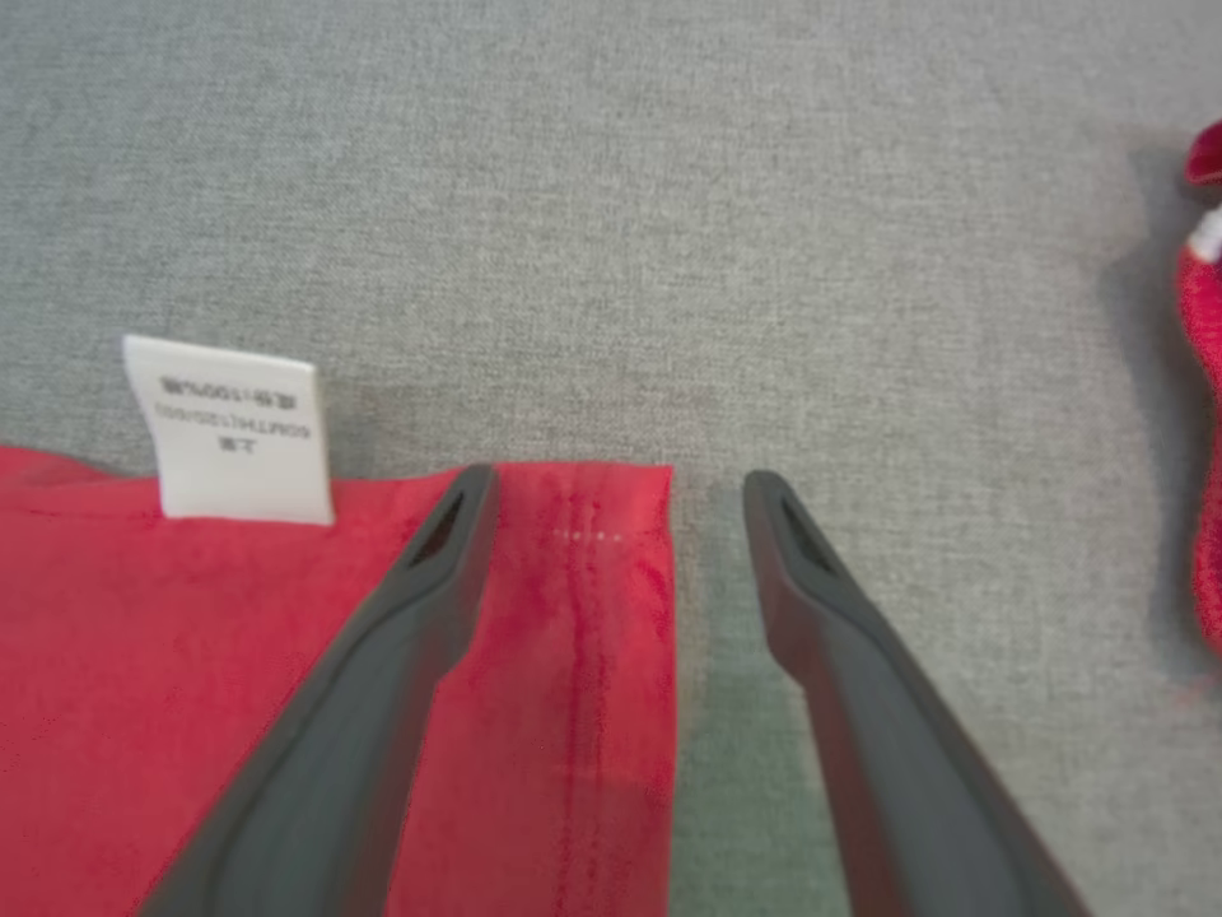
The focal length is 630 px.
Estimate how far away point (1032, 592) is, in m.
0.12
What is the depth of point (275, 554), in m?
0.11
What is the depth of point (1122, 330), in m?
0.14
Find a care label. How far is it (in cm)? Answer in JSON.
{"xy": [232, 432], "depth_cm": 9.2}
